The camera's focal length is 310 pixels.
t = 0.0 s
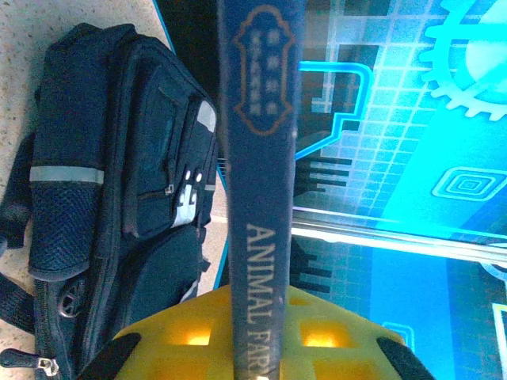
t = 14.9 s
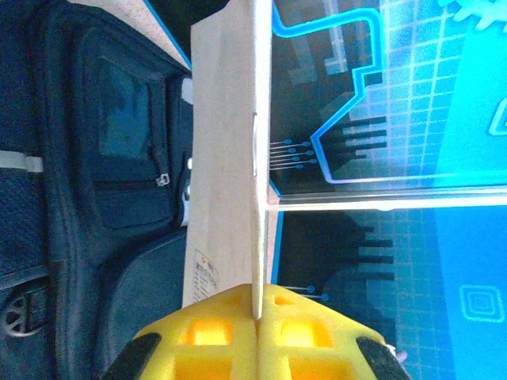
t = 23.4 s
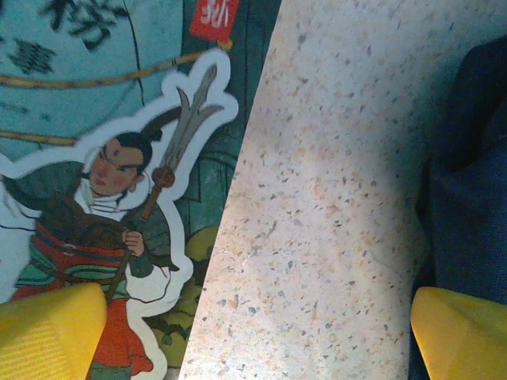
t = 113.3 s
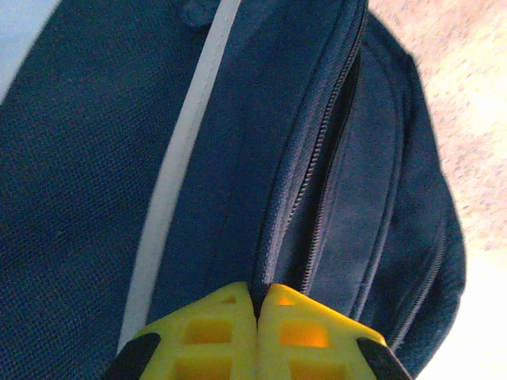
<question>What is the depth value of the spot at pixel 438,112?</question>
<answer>Roughly 0.25 m.</answer>
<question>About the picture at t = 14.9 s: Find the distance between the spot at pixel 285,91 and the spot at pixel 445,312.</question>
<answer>Looks like 0.62 m.</answer>
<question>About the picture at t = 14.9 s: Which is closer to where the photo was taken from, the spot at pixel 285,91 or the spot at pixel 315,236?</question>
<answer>Going with the spot at pixel 285,91.</answer>
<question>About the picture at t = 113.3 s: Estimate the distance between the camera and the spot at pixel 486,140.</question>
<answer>Roughly 0.25 m.</answer>
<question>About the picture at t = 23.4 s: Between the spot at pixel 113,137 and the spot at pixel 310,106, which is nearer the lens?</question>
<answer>That would be the spot at pixel 113,137.</answer>
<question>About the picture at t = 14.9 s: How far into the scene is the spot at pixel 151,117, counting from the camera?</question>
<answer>I'd estimate 0.31 m.</answer>
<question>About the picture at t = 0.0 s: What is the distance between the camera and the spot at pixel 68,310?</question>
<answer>It's 0.24 m away.</answer>
